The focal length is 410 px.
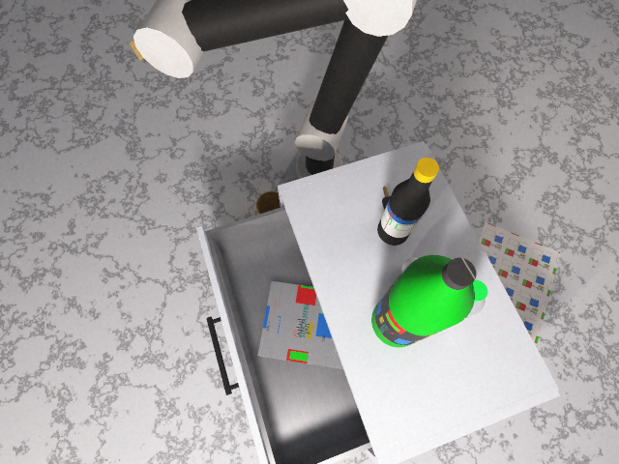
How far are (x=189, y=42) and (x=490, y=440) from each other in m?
1.03

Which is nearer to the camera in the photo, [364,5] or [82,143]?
[364,5]

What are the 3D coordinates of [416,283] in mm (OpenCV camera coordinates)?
(122, 59, 463)

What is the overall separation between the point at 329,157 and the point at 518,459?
0.82 m

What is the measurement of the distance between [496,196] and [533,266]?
216 mm

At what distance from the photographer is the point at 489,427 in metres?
0.94

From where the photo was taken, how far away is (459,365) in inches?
26.54

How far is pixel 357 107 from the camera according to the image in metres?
1.26

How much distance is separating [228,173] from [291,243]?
1.244ft

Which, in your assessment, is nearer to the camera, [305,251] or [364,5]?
[364,5]

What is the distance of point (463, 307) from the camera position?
0.45m

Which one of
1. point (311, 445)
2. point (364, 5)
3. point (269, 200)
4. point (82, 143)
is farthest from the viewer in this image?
point (82, 143)

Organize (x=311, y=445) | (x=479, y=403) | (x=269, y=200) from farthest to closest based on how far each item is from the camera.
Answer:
1. (x=269, y=200)
2. (x=311, y=445)
3. (x=479, y=403)

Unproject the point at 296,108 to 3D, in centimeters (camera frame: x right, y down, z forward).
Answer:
(-4.1, -38.4, 126.0)

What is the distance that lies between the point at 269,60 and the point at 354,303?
0.95m

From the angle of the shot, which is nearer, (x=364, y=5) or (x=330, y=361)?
(x=364, y=5)

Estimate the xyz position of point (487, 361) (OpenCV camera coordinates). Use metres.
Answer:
(0.298, 0.216, 0.677)

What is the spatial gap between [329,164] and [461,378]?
2.060ft

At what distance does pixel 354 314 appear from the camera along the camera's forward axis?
704 millimetres

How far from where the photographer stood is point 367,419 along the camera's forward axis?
0.64 meters

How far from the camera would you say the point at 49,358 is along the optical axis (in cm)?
98.2

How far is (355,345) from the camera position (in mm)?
685

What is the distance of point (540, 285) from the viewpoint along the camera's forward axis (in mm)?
1060
